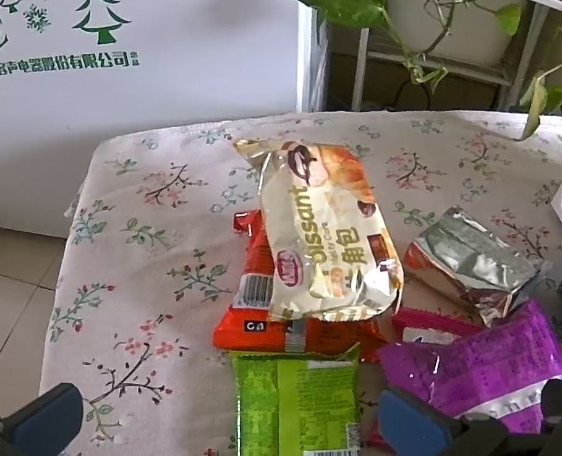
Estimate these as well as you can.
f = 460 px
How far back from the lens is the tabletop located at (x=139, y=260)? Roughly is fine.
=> About 0.29 m
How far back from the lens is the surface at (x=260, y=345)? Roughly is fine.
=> About 0.24 m
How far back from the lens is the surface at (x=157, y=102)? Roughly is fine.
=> About 0.44 m
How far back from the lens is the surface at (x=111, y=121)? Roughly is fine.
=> About 0.46 m
